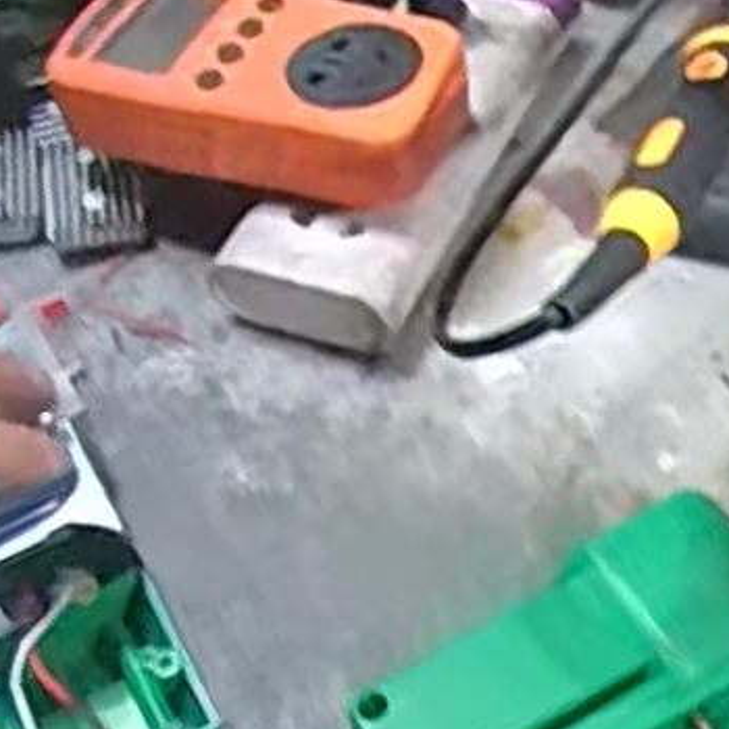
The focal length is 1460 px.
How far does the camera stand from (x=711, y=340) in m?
0.45

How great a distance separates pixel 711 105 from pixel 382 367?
5.29 inches

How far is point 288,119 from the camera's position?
44.1 cm

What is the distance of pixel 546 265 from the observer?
46.3cm

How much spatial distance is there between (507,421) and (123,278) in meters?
0.14

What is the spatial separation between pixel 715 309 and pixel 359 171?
0.12 m

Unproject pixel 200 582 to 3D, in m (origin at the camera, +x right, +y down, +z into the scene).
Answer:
(-0.045, 0.060, 0.408)

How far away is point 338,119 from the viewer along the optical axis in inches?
17.23

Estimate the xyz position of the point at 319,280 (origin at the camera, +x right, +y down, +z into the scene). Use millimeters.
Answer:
(-13, -26, 443)

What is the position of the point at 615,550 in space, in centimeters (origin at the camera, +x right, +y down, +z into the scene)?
(6.4, 4.7, 37.3)

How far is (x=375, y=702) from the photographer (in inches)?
13.93

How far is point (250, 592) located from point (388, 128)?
141 millimetres

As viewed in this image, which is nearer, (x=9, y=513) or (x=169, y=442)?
(x=9, y=513)

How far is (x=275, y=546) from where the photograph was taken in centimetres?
41.8

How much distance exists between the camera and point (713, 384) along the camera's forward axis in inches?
17.36

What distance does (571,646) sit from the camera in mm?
358

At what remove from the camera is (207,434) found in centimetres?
44.7

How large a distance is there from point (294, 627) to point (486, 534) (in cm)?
6.1
